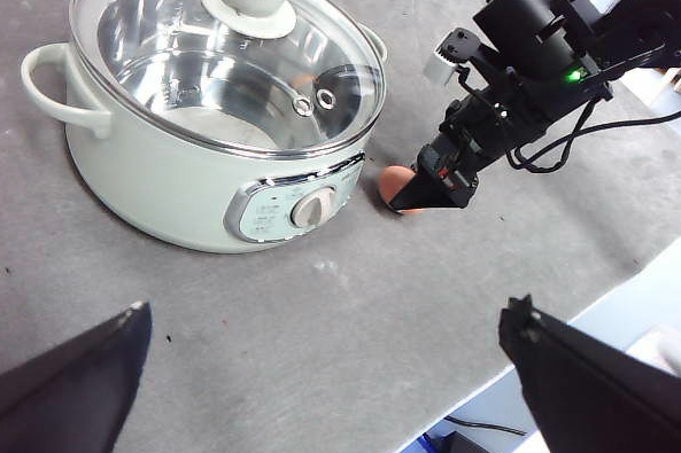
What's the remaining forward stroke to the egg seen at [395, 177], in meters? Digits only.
0.391

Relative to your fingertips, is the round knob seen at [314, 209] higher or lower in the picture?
higher

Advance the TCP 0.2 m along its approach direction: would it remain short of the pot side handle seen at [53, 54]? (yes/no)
yes

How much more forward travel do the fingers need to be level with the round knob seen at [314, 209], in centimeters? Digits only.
25.1

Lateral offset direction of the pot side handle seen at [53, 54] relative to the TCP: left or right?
left

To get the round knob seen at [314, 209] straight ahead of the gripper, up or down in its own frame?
down

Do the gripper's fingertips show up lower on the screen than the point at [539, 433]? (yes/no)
no

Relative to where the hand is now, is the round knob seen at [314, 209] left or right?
left

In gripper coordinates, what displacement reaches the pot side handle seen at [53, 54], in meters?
0.186 to the left, then 0.048 up, then 0.255 forward

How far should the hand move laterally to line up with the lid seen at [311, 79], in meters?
0.016 to the left

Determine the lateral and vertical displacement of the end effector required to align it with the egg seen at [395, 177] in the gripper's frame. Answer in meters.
0.068 to the right, then 0.079 down

